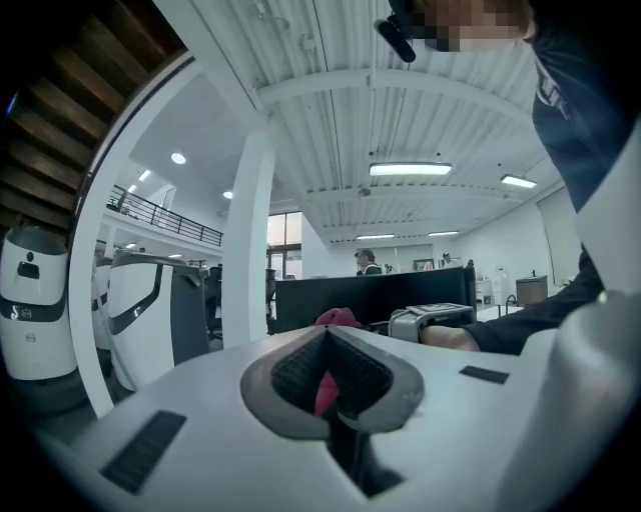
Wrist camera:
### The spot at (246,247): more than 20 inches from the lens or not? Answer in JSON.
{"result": true}

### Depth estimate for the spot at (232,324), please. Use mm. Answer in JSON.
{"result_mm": 898}

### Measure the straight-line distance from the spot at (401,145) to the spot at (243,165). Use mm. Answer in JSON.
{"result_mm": 1986}

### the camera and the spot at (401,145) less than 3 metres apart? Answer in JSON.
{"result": true}

